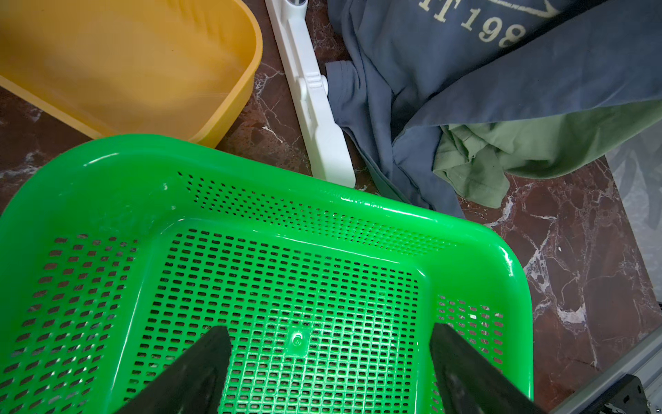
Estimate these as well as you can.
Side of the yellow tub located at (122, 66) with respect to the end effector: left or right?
left
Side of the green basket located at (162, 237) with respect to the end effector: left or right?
left
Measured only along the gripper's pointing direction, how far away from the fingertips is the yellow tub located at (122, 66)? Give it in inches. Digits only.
8.0
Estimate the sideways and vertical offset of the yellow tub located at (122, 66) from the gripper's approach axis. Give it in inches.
8.1 to the left, 3.9 up
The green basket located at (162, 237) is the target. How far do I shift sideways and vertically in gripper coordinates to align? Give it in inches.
6.2 to the left, 1.4 down
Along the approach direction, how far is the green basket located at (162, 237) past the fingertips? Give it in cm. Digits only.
11.9
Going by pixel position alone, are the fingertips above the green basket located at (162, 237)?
no
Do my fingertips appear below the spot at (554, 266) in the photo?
yes
